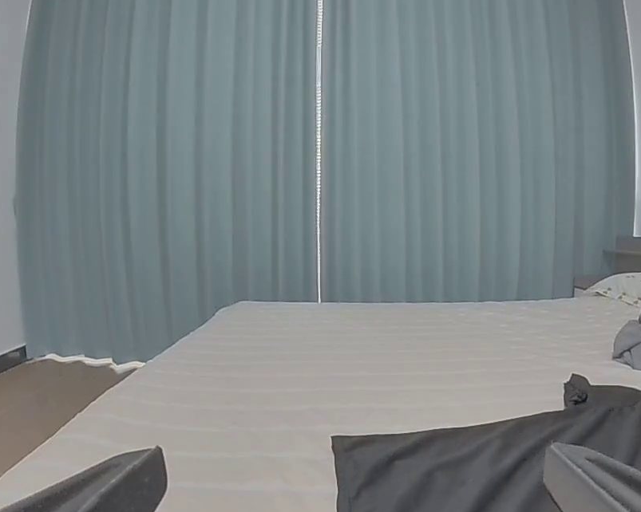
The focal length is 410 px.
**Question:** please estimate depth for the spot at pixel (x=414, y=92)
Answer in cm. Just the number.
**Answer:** 186

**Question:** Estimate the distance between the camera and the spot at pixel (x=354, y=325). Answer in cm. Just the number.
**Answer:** 130

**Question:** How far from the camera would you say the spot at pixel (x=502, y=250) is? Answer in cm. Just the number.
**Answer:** 191

